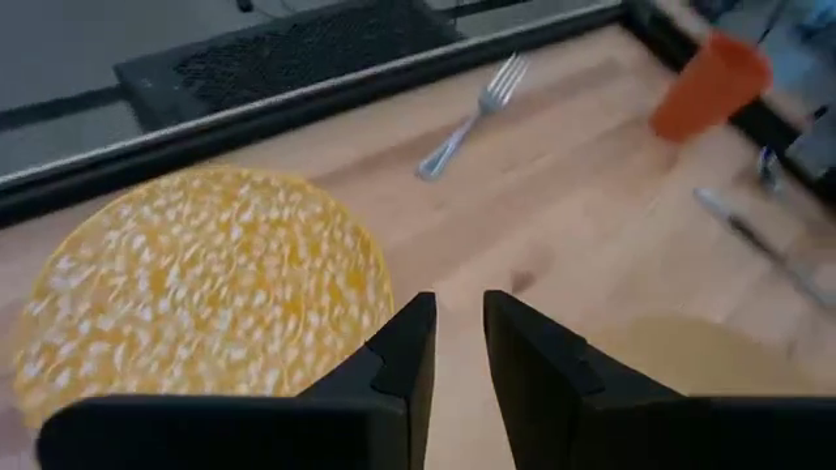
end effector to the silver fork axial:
0.389 m.
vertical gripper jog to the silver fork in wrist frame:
Up: 0.045 m.
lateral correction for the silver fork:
Right.
